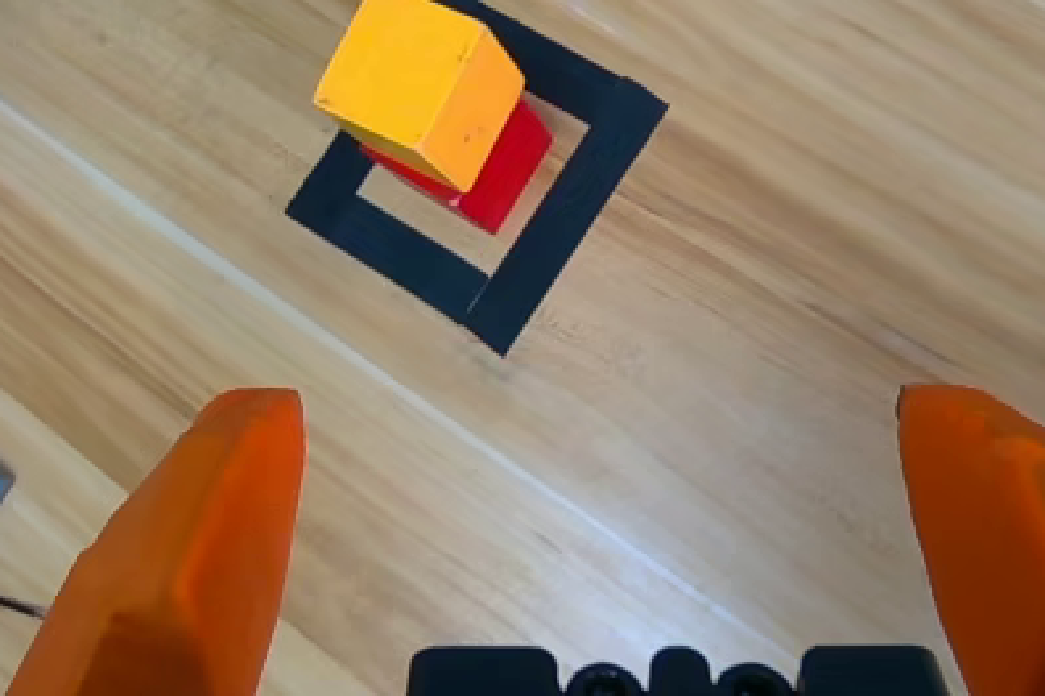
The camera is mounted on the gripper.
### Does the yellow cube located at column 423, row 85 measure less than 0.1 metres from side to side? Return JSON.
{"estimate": true}

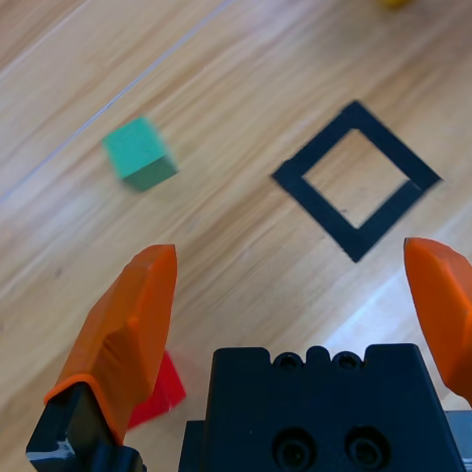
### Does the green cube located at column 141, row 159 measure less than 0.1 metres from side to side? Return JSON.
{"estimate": true}

